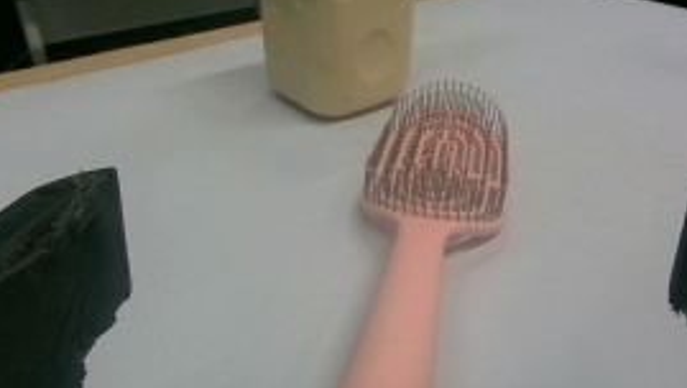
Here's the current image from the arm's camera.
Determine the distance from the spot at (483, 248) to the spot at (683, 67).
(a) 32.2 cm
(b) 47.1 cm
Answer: (a) 32.2 cm
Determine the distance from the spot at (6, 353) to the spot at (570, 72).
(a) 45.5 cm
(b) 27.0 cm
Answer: (a) 45.5 cm
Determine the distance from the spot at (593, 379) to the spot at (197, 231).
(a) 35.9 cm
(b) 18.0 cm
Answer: (b) 18.0 cm
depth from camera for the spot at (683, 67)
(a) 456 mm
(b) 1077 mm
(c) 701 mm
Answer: (a) 456 mm
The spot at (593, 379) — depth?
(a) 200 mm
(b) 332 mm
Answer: (a) 200 mm
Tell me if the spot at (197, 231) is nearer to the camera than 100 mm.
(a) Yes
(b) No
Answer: (b) No
